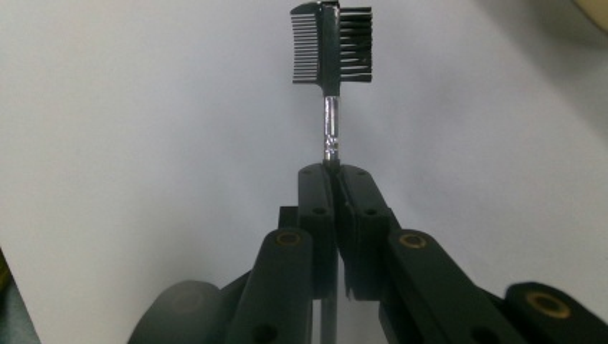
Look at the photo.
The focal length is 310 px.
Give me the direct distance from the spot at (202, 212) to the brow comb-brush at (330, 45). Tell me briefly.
Around 0.106 metres.
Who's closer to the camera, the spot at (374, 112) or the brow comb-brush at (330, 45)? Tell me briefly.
The brow comb-brush at (330, 45), by the look of it.
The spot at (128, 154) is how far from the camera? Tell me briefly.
Around 0.163 metres.
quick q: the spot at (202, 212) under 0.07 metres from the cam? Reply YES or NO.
NO
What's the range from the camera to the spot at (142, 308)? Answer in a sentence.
The camera is 0.157 metres from the spot at (142, 308).
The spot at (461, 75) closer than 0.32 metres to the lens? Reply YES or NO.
YES
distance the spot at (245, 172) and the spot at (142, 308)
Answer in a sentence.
That's roughly 0.088 metres.
